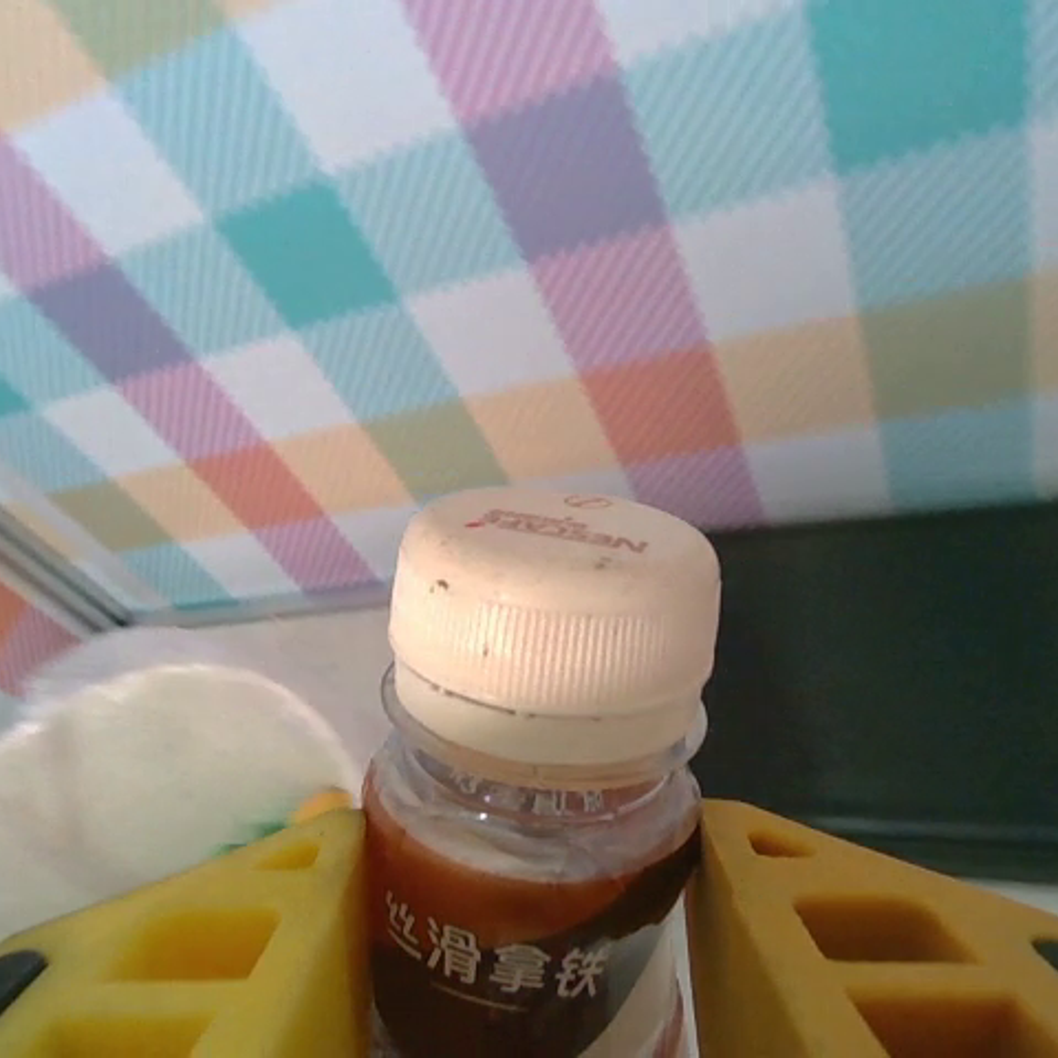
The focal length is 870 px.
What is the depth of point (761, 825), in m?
0.083
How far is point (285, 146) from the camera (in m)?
0.478
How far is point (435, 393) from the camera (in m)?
0.607
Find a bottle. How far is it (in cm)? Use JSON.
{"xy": [532, 794], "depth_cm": 7.5}
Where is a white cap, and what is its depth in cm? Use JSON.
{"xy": [556, 616], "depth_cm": 7.3}
